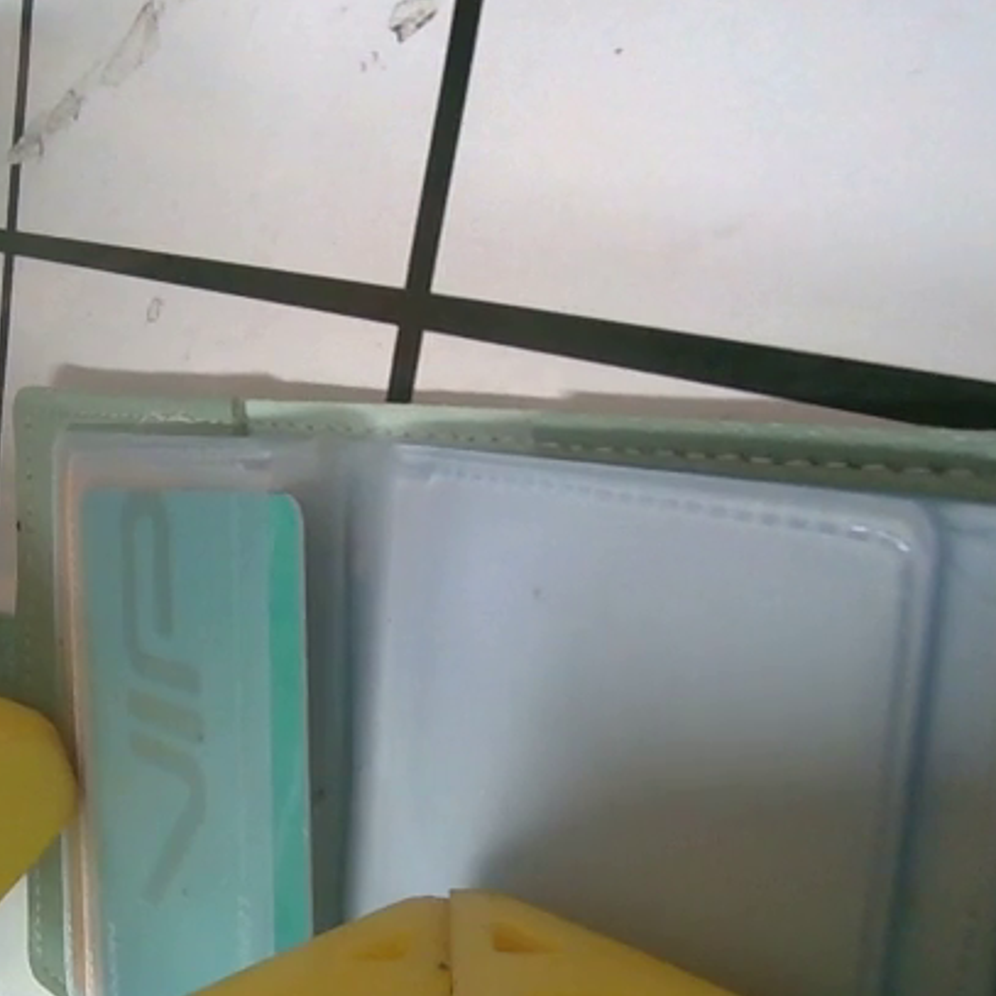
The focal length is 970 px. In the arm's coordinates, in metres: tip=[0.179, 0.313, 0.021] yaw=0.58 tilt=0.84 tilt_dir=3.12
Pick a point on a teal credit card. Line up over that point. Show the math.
Teal credit card: pixel (194, 855)
Where the gripper would land: (521, 915)
Gap right in the image: about -0.044 m
Gap up in the image: about 0.001 m
Image right, in the arm's axes = (cos(yaw), sin(yaw)) = (cos(0.58), sin(0.58)) = (0.836, 0.548)
Image up, in the arm's axes = (-sin(yaw), cos(yaw)) = (-0.548, 0.836)
Move = gap right * image right + gap up * image up = -0.044 * (0.836, 0.548) + 0.001 * (-0.548, 0.836) = (-0.037, -0.023) m
New position = tip + move = (0.179, 0.313) + (-0.037, -0.023) = (0.142, 0.290) m
Distance to move = sqrt((-0.037)^2 + (-0.023)^2) = 0.044 m
Lined up before moving (within 0.02 m)? 0.044 >= 0.02, so no
